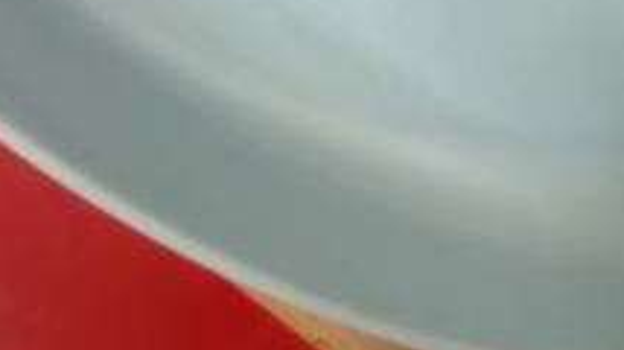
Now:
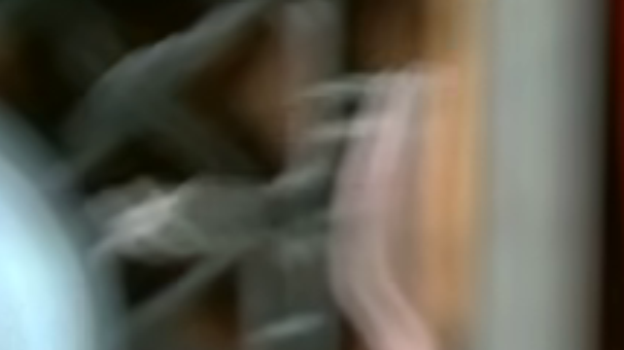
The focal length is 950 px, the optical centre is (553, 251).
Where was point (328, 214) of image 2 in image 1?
out of view
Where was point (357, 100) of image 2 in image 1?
out of view
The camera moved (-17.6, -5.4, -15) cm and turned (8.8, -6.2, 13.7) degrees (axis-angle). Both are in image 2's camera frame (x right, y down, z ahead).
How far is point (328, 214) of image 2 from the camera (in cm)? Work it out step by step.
Match in image 1: out of view, so can't triangulate
Estimated depth ≈ 21.8 cm
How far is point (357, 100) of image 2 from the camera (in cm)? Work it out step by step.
Match in image 1: out of view, so can't triangulate
Estimated depth ≈ 21.8 cm
